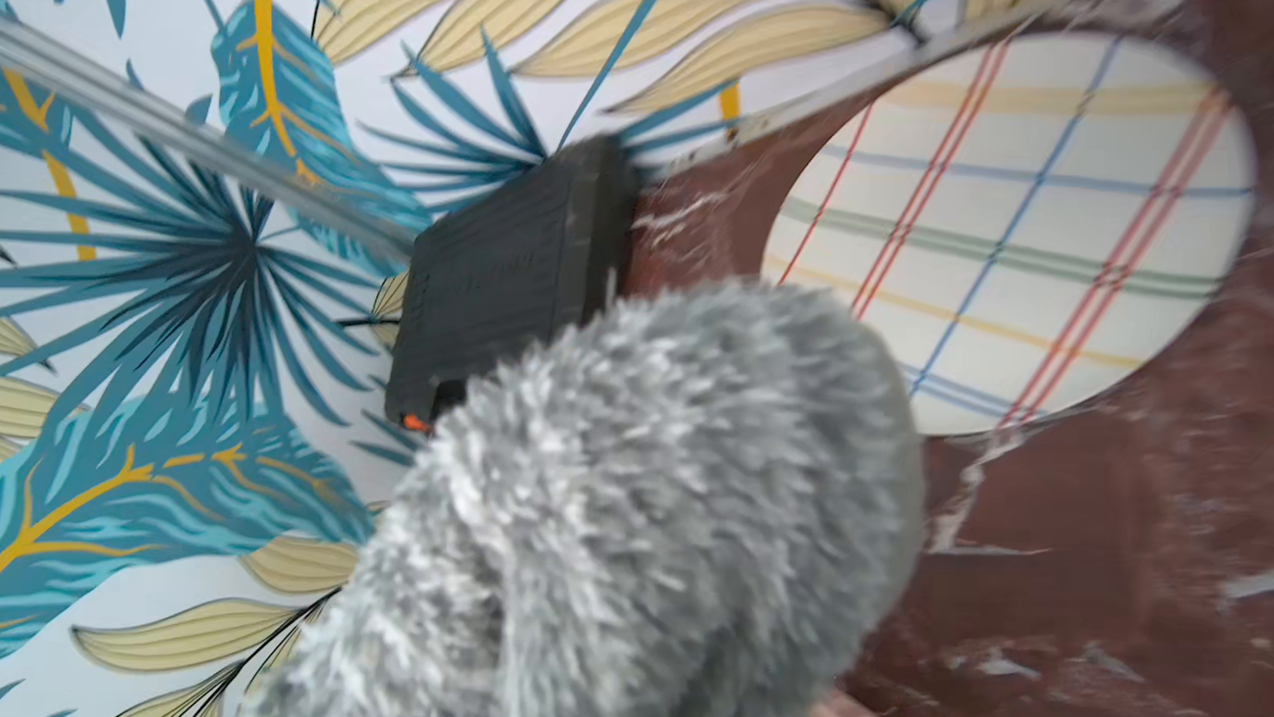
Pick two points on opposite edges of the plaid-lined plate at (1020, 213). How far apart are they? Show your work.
Physical size ≈ 24.0 cm
Edges: (897, 87), (1161, 348)
Size in pixels = √((1161 − 897)² + (348 − 87)²) = 371 px
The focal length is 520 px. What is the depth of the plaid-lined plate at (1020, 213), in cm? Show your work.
Distance from the camera = focal length × physical size / size in pixels = 520 × 24.0 / 371 = 33.6 cm
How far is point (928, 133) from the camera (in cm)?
37.5
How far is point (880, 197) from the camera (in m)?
0.391
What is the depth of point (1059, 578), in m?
0.289
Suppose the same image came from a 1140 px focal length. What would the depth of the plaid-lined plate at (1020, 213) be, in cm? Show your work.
Distance from the camera = focal length × physical size / size in pixels = 1140 × 24.0 / 371 = 73.7 cm
